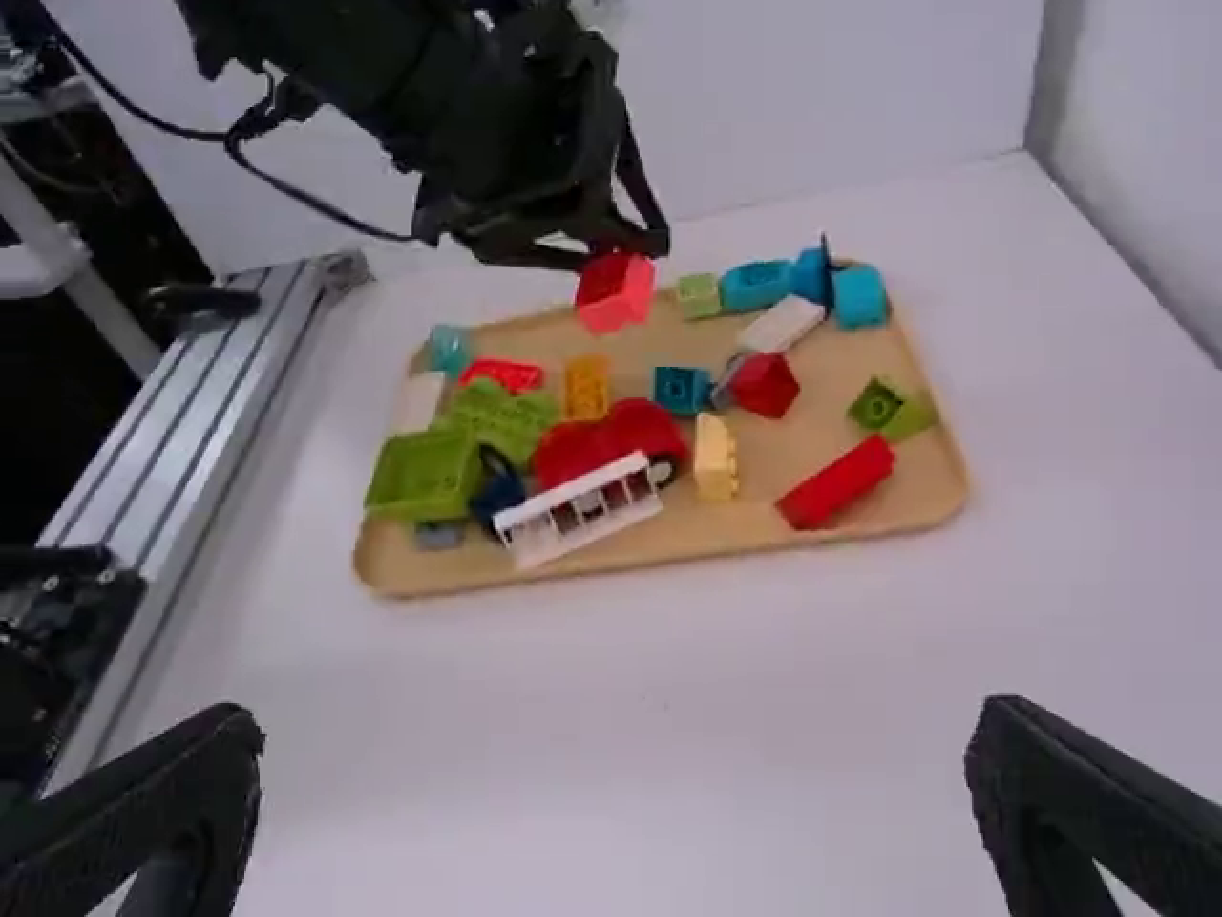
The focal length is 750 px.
Input: If this photo were rotated 360 degrees, which side would the green box near (426, 472) be on, right or left?
[A] left [B] right
Output: A
Input: If you stood in front of the camera facing into its lens, which hand would be on the side of the green box near (426, 472): left or right?
[A] left [B] right
Output: B
